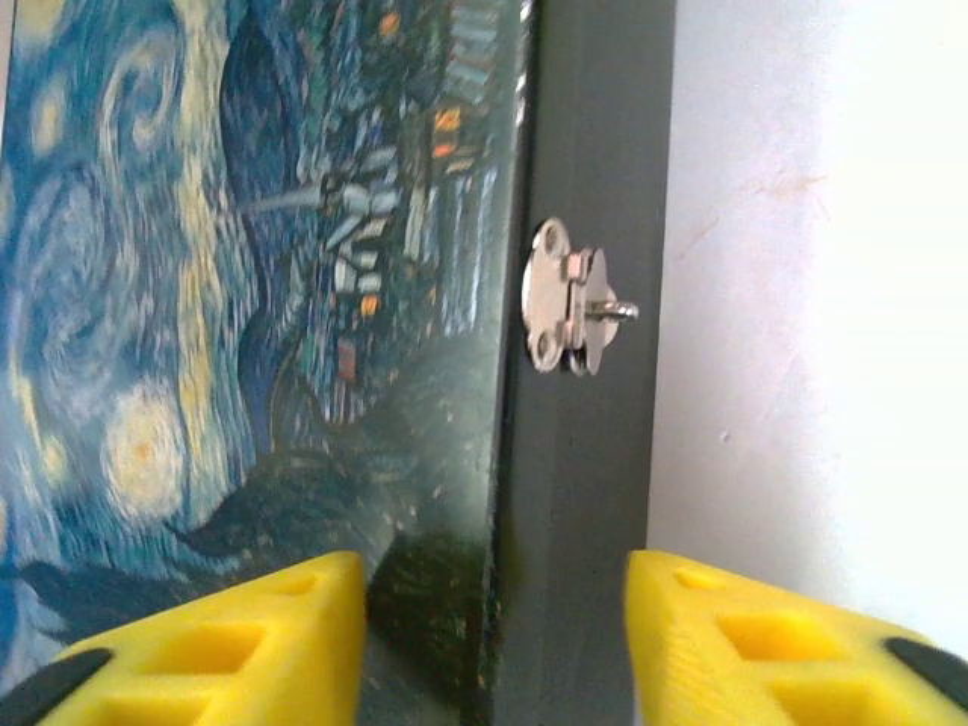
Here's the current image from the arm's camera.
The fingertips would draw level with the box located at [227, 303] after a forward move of 3.5 centimeters.
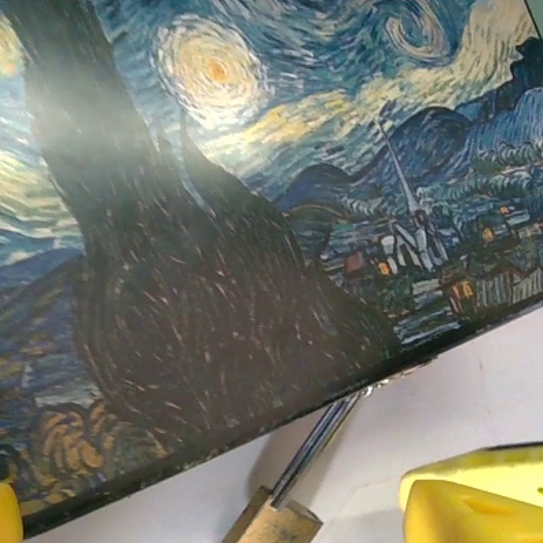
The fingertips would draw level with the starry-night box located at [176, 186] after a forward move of 6.4 centimeters.
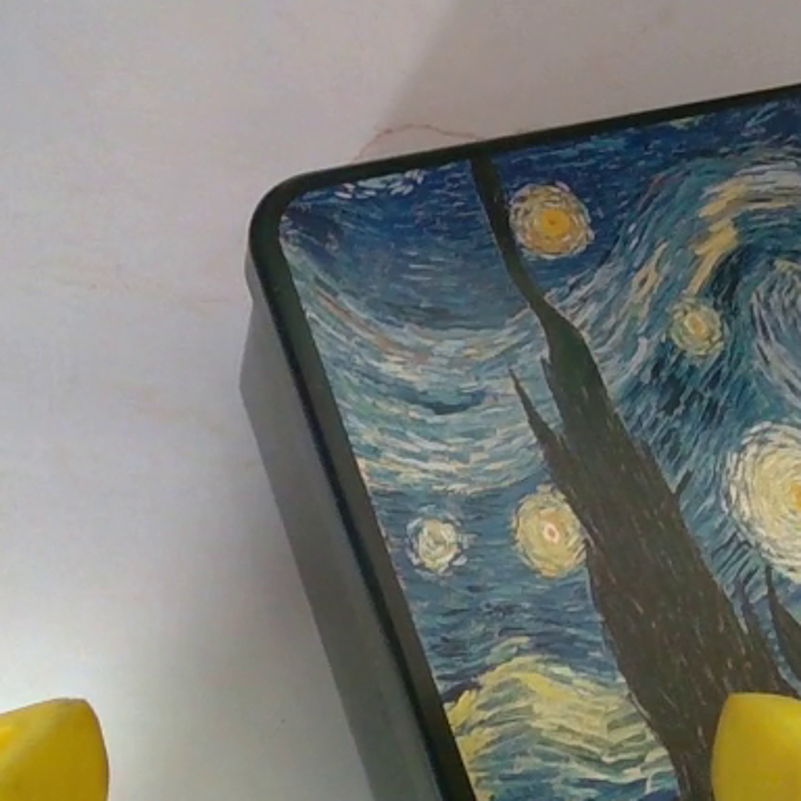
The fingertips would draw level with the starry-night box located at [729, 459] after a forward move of 7.9 centimeters.
